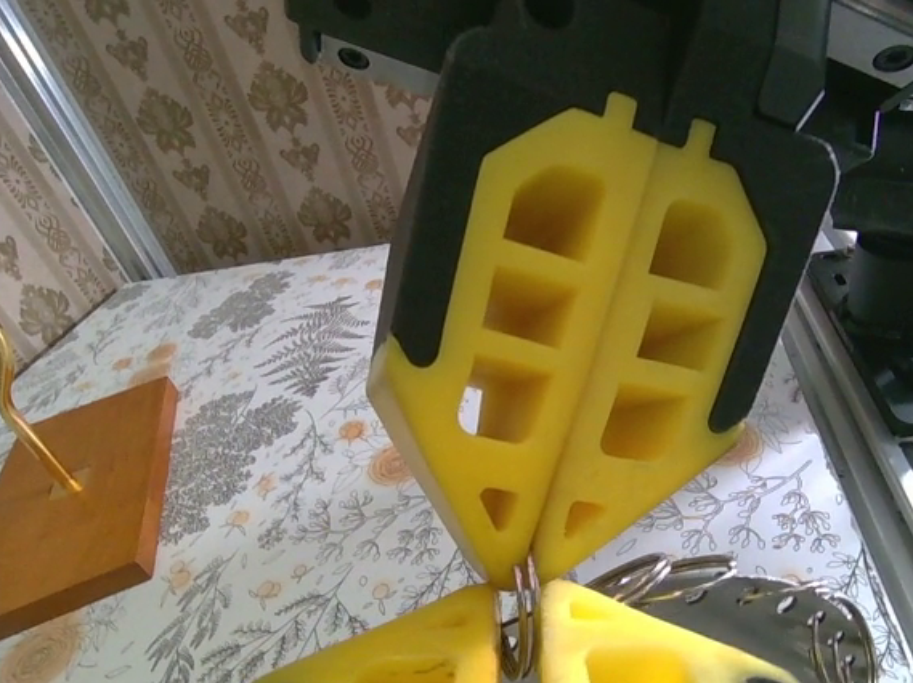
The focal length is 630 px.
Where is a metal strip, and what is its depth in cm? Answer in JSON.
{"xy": [29, 79], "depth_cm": 64.9}
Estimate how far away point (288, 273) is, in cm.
68.7
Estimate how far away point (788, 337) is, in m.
0.424
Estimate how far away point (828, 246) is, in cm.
49.0
